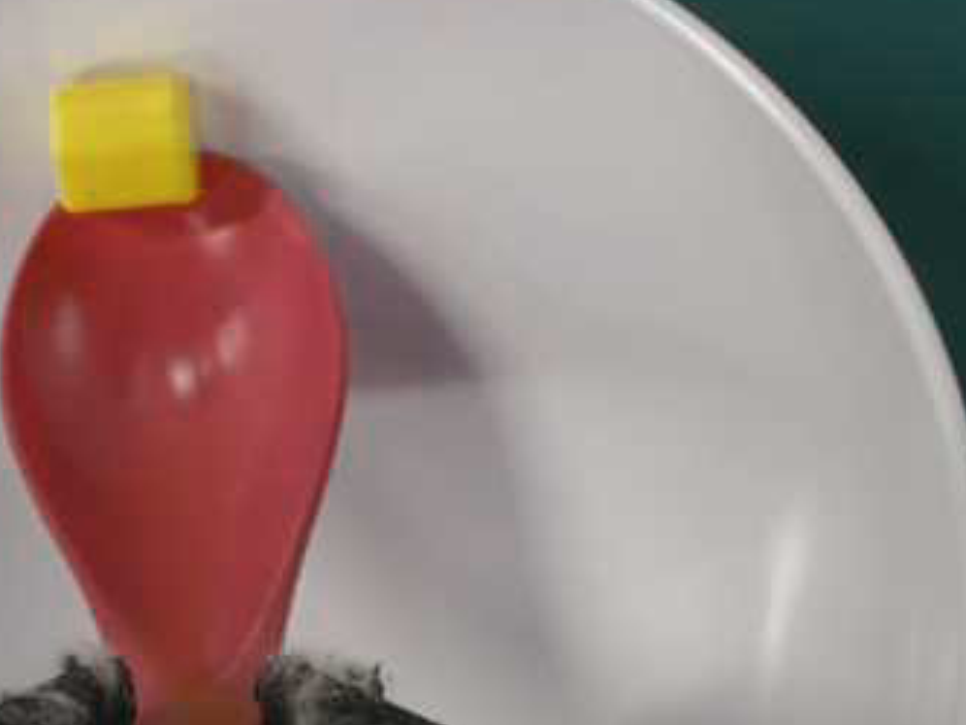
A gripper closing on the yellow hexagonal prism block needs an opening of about 0.015 meters.
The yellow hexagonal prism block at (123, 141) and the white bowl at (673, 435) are 0.067 meters apart.
